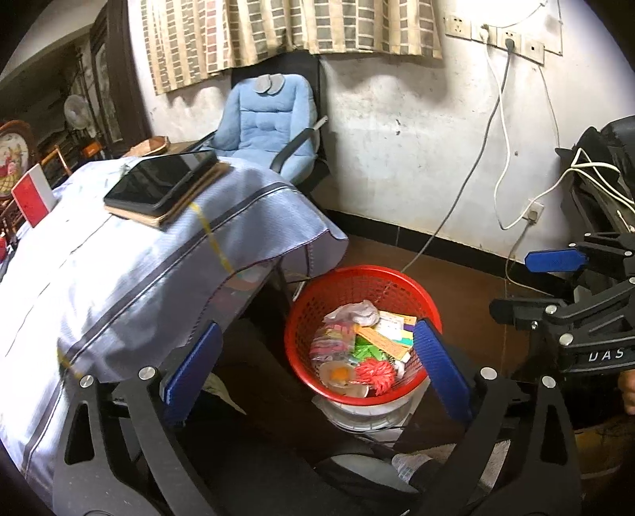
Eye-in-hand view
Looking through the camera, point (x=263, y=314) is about 38.7 centimetres away.
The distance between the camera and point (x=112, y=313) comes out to 11.6 centimetres.
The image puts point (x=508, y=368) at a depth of 66.1 centimetres.
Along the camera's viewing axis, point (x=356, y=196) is 108.6 centimetres out.
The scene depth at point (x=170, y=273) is 15.0 centimetres.
